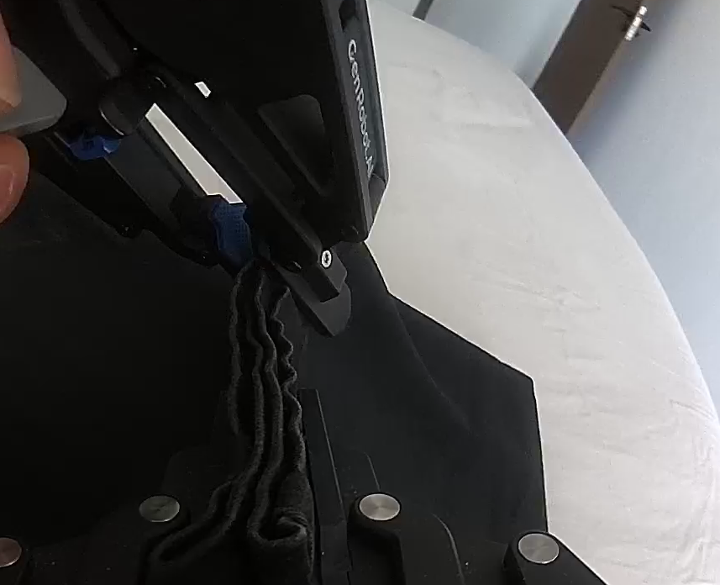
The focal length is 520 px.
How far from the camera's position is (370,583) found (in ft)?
0.230

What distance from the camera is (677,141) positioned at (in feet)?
4.704

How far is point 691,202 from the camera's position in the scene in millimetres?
1319

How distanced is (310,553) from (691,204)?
1628 mm

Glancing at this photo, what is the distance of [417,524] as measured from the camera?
0.259 ft

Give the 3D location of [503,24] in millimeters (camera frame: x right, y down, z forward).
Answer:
(941, -1613, 2837)

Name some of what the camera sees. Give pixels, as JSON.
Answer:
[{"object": "white bed", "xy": [575, 254]}]

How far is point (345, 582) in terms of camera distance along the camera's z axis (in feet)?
0.230

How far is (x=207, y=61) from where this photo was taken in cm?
8.4

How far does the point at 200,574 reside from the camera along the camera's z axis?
6.9 centimetres

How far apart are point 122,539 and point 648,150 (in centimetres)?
191.3

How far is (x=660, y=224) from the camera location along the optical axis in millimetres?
1445

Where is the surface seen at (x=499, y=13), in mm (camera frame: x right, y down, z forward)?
(914, -1669, 2799)
